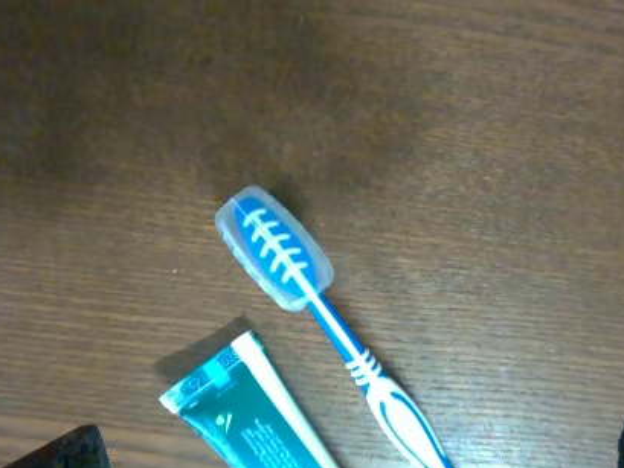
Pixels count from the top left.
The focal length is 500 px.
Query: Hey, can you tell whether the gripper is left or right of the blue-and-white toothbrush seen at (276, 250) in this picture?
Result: Right.
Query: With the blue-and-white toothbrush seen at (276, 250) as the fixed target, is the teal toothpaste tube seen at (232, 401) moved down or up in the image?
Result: Up.
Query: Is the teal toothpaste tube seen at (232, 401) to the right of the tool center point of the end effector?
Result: No.
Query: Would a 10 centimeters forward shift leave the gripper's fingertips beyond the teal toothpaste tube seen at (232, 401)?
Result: Yes.
